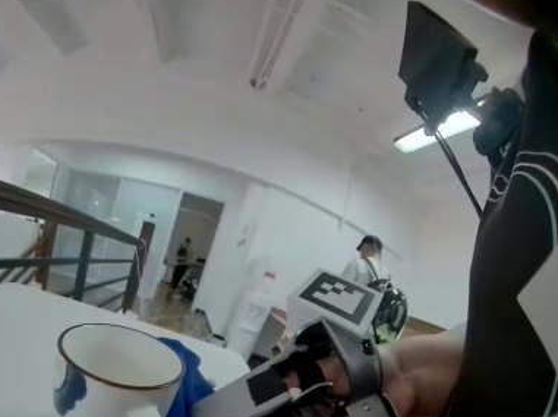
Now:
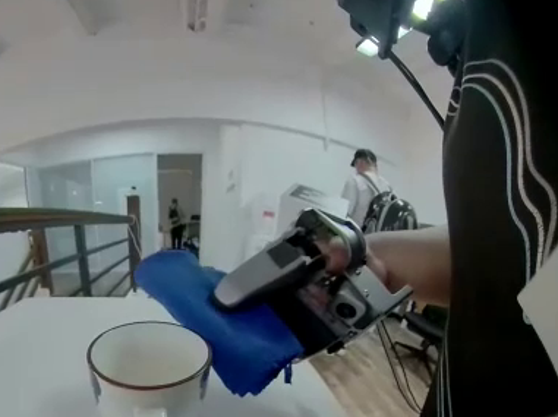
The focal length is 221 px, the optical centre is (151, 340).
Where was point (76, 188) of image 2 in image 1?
[100, 198]
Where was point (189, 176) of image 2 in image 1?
[206, 221]
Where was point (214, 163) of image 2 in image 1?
[233, 215]
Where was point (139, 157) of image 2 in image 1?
[167, 189]
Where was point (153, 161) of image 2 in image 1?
[177, 197]
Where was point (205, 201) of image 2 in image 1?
[215, 248]
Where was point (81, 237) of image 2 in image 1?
[88, 244]
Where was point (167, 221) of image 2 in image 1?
[174, 257]
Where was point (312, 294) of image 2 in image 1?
moved
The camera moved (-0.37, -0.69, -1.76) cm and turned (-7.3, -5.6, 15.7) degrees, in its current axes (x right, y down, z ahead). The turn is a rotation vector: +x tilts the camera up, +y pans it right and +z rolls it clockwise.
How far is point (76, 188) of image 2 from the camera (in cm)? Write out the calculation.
In image 1: (100, 198)
Lens distortion: too large to triangulate
Depth by eye ≈ 375.8 cm
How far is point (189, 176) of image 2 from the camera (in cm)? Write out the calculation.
In image 1: (206, 221)
Lens distortion: too large to triangulate
Depth by eye ≈ 383.1 cm
